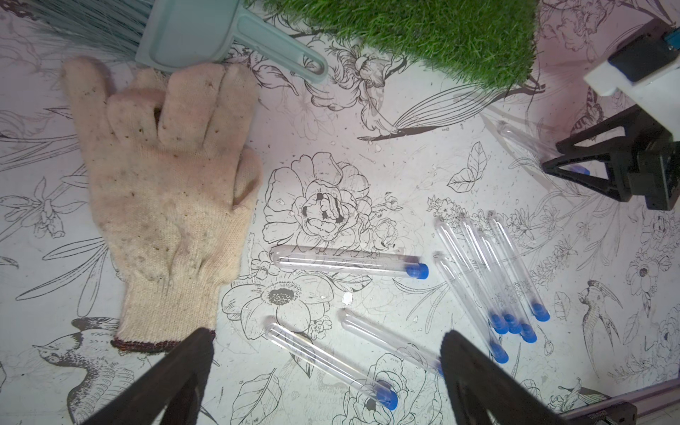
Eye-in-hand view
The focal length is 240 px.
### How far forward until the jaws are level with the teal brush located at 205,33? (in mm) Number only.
158

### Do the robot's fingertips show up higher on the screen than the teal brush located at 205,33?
no

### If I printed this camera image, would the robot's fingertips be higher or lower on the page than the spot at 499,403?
higher

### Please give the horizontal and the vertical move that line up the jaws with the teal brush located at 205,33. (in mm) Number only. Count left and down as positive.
[94, -118]

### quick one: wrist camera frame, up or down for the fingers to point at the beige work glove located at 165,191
up

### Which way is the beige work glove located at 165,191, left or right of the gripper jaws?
left

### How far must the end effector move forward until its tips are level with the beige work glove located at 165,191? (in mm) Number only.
101

